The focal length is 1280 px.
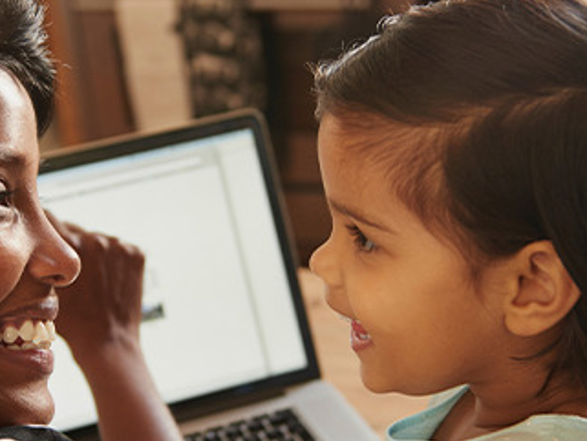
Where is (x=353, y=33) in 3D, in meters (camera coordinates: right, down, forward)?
(0.14, -0.44, 3.04)

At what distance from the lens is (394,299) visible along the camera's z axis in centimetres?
87

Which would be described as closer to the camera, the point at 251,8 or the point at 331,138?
the point at 331,138

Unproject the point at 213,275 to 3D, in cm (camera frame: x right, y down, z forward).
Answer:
(-8, 6, 129)

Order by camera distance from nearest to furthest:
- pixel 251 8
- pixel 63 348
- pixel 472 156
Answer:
pixel 472 156 → pixel 63 348 → pixel 251 8

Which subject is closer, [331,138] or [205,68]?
[331,138]

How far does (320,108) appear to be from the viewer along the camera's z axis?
91cm

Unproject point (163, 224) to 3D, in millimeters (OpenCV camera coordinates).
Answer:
(-131, 4, 1281)

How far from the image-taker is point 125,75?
339 cm

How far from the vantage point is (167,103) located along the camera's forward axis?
131 inches

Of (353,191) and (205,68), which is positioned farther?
(205,68)

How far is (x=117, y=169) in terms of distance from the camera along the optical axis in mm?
1279

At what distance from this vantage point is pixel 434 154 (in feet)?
2.71

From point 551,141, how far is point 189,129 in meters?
0.56

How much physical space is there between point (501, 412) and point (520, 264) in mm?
161

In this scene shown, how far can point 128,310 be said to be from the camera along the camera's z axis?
1169mm

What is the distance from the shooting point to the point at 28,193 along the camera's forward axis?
865 millimetres

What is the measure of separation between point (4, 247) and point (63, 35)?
2.71 m

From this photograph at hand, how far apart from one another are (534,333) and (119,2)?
2.55 meters

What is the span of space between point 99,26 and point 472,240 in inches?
104

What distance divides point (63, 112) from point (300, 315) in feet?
7.92

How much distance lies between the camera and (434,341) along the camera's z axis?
871 millimetres

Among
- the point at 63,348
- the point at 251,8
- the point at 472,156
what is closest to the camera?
the point at 472,156
